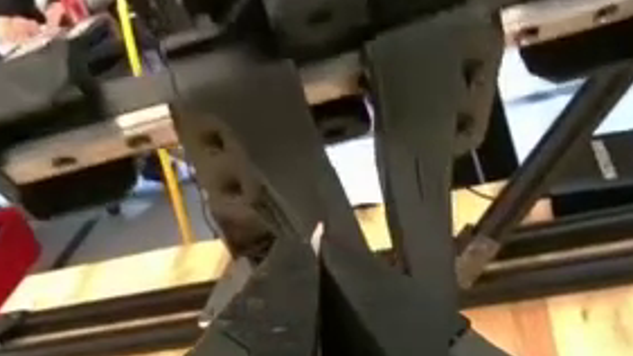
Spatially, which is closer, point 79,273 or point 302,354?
point 302,354

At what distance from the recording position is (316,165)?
0.158 metres

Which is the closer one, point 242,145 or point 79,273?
point 242,145

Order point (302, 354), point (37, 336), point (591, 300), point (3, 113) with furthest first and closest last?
point (37, 336), point (591, 300), point (3, 113), point (302, 354)

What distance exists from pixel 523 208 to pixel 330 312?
476mm

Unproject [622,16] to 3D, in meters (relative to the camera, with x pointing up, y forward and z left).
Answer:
(0.041, 0.190, -0.076)

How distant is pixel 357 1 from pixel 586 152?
0.561 meters

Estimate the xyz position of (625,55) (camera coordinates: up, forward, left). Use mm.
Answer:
(34, 206, -83)

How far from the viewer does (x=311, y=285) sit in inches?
3.43

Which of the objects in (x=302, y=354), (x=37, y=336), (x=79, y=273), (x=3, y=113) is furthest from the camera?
(x=79, y=273)

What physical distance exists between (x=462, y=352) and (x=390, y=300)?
1.4 cm

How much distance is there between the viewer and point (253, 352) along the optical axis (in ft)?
0.228

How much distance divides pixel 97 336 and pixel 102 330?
10 millimetres

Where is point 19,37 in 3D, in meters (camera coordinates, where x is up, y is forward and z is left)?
(0.416, 2.061, 0.882)

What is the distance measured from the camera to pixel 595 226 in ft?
1.941

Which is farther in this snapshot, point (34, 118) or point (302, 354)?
point (34, 118)

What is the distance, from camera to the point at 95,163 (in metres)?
0.193

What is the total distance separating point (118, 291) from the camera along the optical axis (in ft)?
2.609

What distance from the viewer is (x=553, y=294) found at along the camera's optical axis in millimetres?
574

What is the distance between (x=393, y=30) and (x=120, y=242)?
2.507 metres

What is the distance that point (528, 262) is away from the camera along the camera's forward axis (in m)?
0.594

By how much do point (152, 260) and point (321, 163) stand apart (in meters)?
0.712

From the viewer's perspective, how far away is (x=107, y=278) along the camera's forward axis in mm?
831
